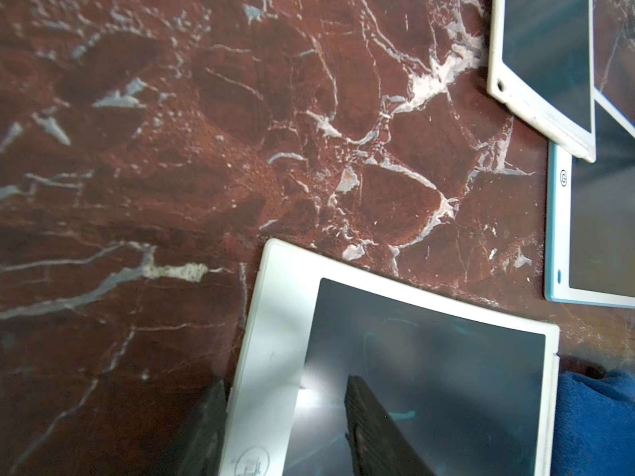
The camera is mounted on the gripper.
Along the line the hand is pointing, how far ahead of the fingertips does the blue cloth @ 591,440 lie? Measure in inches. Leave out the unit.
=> 1.8
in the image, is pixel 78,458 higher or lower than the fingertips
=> Lower.
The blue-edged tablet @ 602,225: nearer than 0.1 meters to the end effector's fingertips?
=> No.
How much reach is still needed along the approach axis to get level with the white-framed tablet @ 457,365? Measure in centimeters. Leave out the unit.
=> 4.4
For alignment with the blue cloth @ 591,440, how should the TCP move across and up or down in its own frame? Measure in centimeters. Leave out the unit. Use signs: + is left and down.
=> -22.1, 12.2
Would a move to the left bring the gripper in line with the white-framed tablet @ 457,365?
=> No.
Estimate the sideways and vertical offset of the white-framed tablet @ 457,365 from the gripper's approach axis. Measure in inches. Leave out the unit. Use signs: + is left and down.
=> -3.9, 1.7
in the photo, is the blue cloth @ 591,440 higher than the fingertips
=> No.
